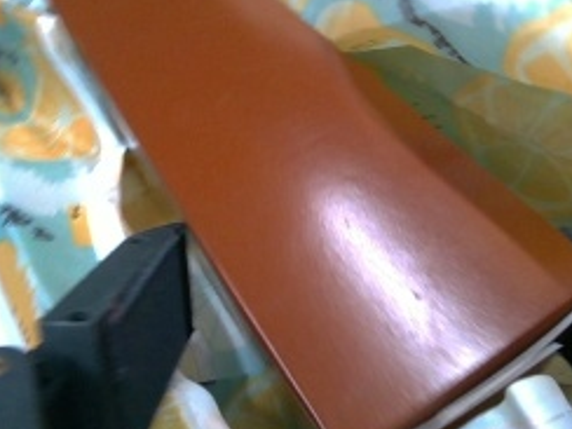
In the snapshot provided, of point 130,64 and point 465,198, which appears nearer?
point 465,198

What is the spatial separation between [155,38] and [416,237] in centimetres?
8.8

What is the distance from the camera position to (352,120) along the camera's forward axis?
97 millimetres

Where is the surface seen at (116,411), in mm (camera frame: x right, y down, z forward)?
(-23, 27, 70)

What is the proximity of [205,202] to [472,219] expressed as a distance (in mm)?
47

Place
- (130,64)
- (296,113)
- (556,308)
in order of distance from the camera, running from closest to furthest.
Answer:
(556,308) < (296,113) < (130,64)

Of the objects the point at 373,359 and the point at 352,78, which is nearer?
the point at 373,359

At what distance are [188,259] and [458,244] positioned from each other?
1.91 inches

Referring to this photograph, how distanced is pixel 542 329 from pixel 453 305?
0.014m

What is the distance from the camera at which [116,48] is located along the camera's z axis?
13.5cm

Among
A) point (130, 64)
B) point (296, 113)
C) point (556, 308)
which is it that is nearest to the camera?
point (556, 308)

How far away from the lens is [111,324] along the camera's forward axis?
69mm

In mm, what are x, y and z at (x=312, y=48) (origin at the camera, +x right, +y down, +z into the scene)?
(6, -37, 114)

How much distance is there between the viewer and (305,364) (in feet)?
0.250

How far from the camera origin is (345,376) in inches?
2.91

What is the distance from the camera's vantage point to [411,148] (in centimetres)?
9.2

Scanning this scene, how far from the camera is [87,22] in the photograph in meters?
0.148

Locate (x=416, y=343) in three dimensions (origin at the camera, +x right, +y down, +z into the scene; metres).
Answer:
(0.020, 0.019, 0.074)

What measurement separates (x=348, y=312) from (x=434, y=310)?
0.044 ft

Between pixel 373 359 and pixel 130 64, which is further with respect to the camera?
pixel 130 64

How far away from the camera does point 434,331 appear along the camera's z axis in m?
0.074

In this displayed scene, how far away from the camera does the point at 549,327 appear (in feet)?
0.241
